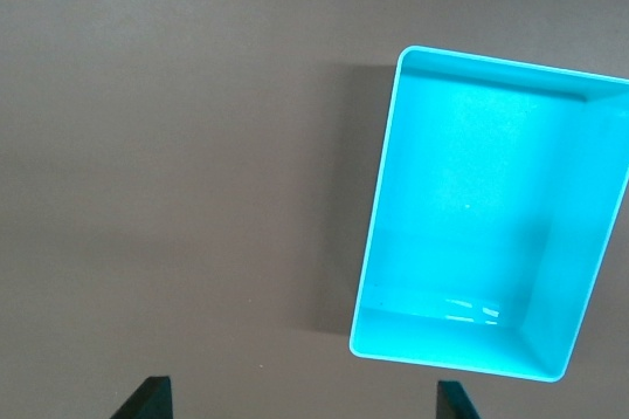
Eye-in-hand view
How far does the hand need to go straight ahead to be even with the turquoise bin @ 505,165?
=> 381 millimeters.
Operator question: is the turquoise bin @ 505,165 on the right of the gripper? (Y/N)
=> Y.
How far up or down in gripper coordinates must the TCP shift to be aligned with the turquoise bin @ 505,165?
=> Up 87 millimeters.
